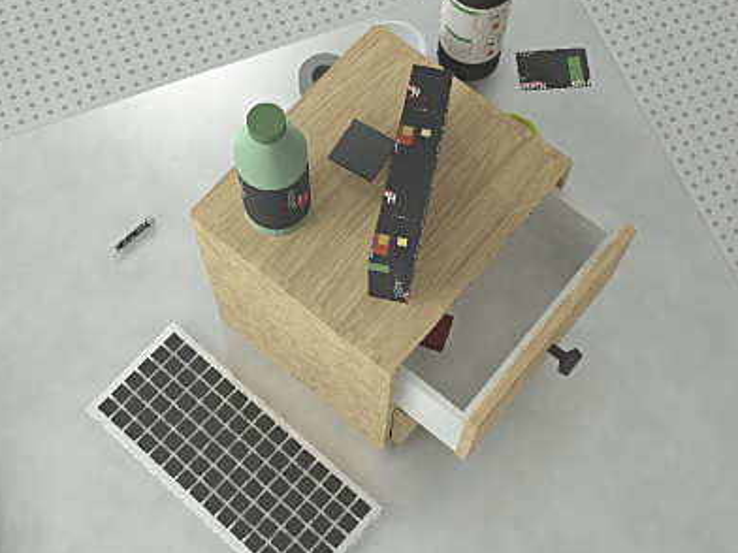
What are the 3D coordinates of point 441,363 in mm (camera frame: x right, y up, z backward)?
(69, -83, -1133)

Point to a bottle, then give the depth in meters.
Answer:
(273, 172), 0.932 meters

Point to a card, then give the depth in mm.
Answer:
(552, 68), 1419 mm

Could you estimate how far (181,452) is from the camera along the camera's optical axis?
1.228 m

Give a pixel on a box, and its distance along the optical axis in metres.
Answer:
(409,185), 0.963 metres

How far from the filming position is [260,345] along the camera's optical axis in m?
1.263

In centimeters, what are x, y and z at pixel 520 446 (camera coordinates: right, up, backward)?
(15.9, -17.9, -125.1)

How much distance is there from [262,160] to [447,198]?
0.201 metres

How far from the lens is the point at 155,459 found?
1.225 meters

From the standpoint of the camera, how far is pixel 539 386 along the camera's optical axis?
127.5cm

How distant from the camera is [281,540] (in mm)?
1196

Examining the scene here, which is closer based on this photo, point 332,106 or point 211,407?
point 332,106

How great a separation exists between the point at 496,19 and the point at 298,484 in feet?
1.783

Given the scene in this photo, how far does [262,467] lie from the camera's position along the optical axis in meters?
1.223

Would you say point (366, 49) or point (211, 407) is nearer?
point (366, 49)

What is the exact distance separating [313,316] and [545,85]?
0.536 m

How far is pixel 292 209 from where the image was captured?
3.272 feet

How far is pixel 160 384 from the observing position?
4.113ft

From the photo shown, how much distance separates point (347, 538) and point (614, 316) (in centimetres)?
37.9
